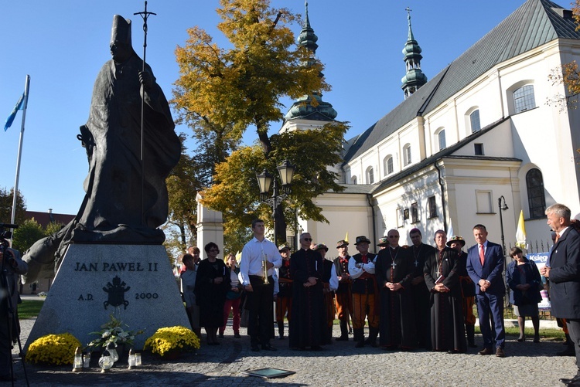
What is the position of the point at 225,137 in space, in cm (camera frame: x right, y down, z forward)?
(-304, -266, 2447)

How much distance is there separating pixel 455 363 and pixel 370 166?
43006mm

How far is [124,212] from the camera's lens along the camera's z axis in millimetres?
8086

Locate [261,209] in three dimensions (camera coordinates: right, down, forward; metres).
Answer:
(-1.24, 0.69, 22.16)

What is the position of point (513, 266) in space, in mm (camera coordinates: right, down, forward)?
(4126, 1354, 9570)

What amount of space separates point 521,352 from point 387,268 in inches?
89.4

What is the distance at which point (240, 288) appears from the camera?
9969 millimetres

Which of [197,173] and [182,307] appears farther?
[197,173]

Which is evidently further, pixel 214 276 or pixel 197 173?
pixel 197 173

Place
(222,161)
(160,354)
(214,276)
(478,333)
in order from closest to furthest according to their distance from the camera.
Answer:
(160,354), (214,276), (478,333), (222,161)

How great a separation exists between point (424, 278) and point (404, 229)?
1024 inches

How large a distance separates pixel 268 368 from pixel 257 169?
15681 millimetres

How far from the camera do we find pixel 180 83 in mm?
21609

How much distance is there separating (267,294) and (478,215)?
2317cm

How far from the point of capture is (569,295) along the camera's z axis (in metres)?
5.39

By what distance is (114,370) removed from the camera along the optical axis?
20.3ft

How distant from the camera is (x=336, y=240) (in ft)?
123

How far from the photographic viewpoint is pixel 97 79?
872cm

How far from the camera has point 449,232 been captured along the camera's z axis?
76.9 ft

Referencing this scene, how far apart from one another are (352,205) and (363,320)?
29998 millimetres

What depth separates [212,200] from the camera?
21328mm

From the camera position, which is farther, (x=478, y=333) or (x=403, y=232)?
(x=403, y=232)

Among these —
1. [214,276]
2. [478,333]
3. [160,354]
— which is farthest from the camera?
[478,333]
